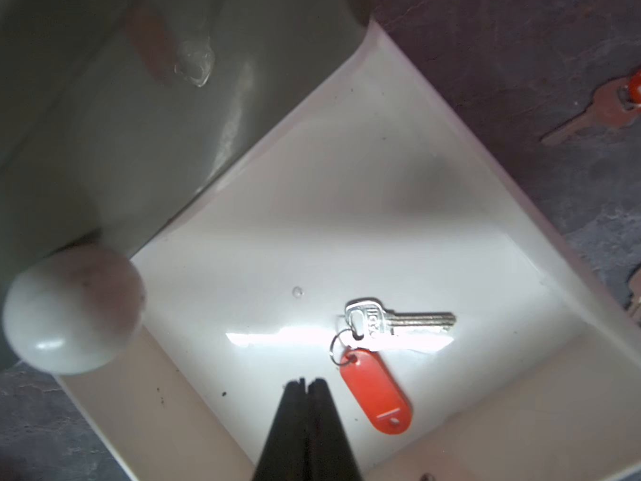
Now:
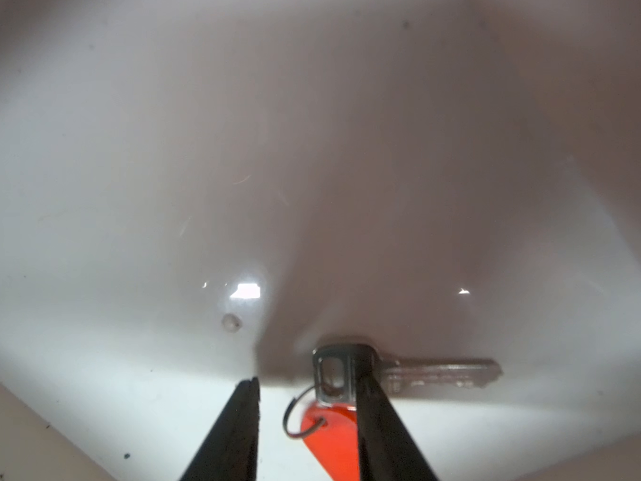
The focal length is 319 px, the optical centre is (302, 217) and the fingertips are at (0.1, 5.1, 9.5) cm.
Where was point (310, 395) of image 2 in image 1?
[345, 335]
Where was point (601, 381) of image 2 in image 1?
[515, 325]
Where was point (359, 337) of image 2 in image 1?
[371, 300]
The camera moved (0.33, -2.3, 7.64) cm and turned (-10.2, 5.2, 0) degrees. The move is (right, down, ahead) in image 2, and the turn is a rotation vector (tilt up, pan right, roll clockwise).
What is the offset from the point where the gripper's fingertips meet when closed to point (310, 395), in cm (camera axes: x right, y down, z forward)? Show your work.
Match in image 1: (345, 335)
Lens distortion: small
With the camera's turn undone = (345, 335) rotated by (10.2, -5.2, 0) degrees = (314, 273)
Parallax in y = 273 - 395 = -122 px
Pixels from centre = 273 - 217 = 56 px
Depth = (focal length * move down - pixels from centre * move ahead) / parallax = (319 * (-2.3) - 56 * 7.64) / (-122) = (-733.7 - 427.84) / (-122) = -1161.54 / (-122) = 9.5 cm
Right of the camera ≈ 0.3 cm
Down from the camera ≈ 4.9 cm
Offset = (right, down, depth) - fingertips = (0.3, 4.9, 9.5) - (0.1, 5.1, 9.5) = (0.2, -0.2, 0.0) cm
Would closing now pinch that exact spot? yes
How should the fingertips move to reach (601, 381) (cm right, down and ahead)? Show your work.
Match in image 1: (515, 325)
Lens distortion: small
With the camera's turn undone = (515, 325) rotated by (10.2, -5.2, 0) degrees = (468, 261)
Parallax in x = 468 - 601 = -133 px
Pixels from centre = 468 - 302 = 166 px
Depth = (focal length * move right - pixels from centre * move ahead) / parallax = (319 * 0.33 - 166 * 7.64) / (-133) = (105.27 - 1268.24) / (-133) = -1162.97 / (-133) = 8.7 cm
Right of the camera ≈ 8.2 cm
Down from the camera ≈ 4.2 cm
Offset = (right, down, depth) - fingertips = (8.2, 4.2, 8.7) - (0.1, 5.1, 9.5) = (8.1, -0.9, -0.8) cm
Would closing now pinch that exact spot? no
